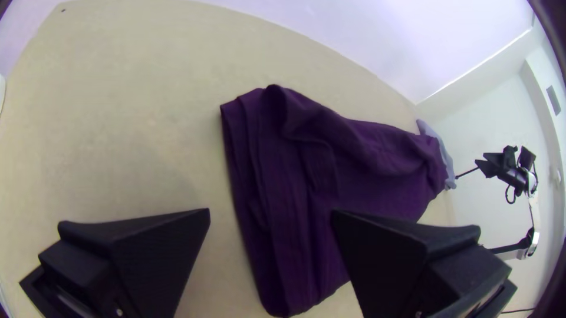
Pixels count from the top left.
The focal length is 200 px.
Estimate how far from the lens the spot at pixel (384, 7) is. (in cm) Tell me briefly.
Somewhere near 34.8 cm.
Roughly how far is the spot at pixel (193, 282) from the spot at pixel (207, 248) in the actual scene? (in cm) Tell me briefly.
About 2.5 cm apart.
What distance separates the spot at pixel (404, 106) from the camera? (in cm) Tell me briefly.
Depth: 53.4 cm.
please estimate depth for the spot at pixel (193, 282)
(in cm) Tell me briefly.
Maybe 10.0 cm.
Kindly provide the distance between the spot at pixel (283, 218) and the spot at pixel (336, 16). (in cm) Tell me briefly.
Close to 49.2 cm.
please estimate depth for the spot at pixel (336, 16)
(in cm) Answer in a sentence.
It's 37.9 cm away.
What's the z-distance of the spot at pixel (207, 248) from the camera? (in cm) Answer in a sentence.
The spot at pixel (207, 248) sits about 11.4 cm away.
Guess how far the spot at pixel (283, 218) is from the lens. (in cm) Tell me briefly.
About 12.6 cm from the camera.
